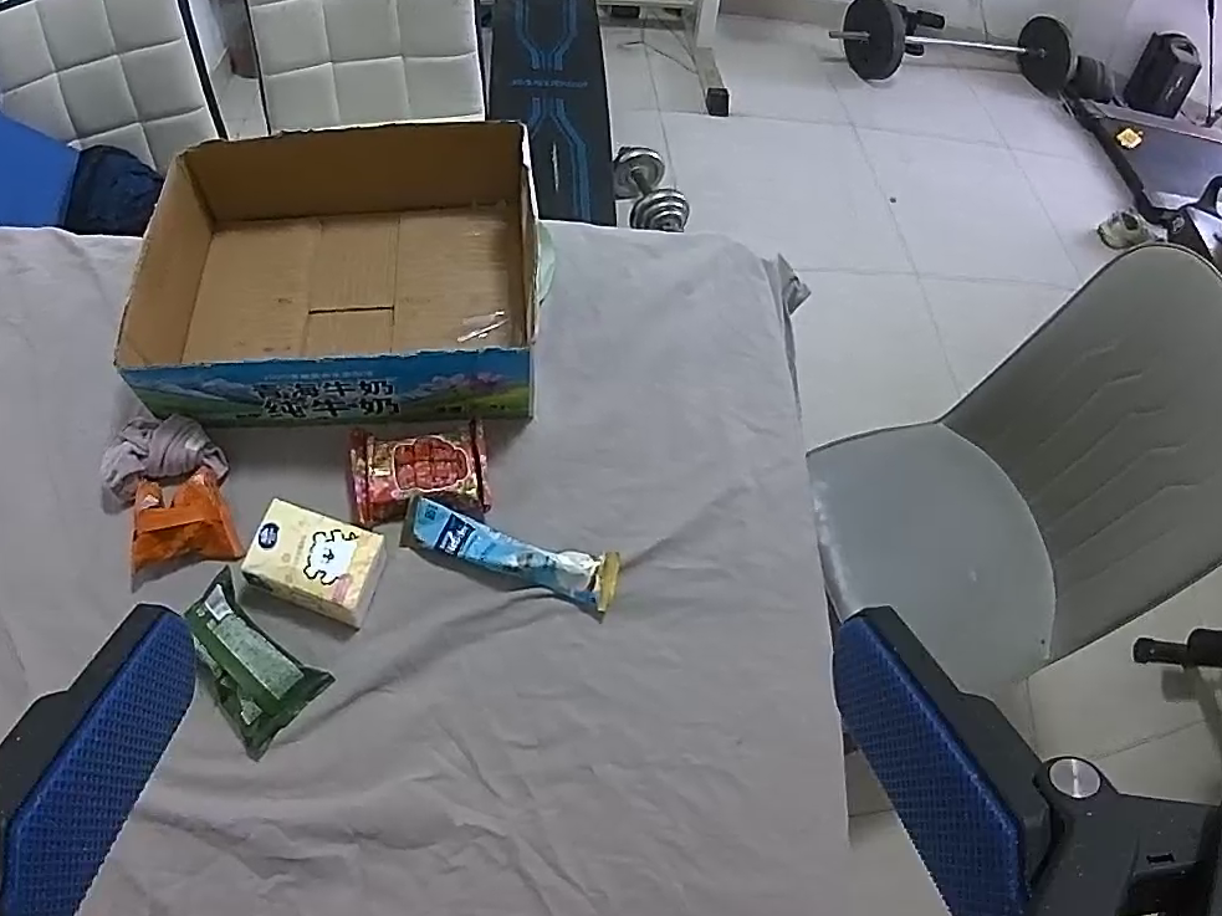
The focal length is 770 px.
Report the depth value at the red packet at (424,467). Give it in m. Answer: Approx. 0.601m
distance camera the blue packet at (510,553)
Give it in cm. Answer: Approx. 56.2cm
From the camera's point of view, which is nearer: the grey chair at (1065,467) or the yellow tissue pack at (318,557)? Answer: The yellow tissue pack
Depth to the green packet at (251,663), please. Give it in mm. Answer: Approx. 516mm
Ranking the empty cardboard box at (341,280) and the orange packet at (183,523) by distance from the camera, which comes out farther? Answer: The empty cardboard box
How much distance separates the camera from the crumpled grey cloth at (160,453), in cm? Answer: Approx. 58.6cm
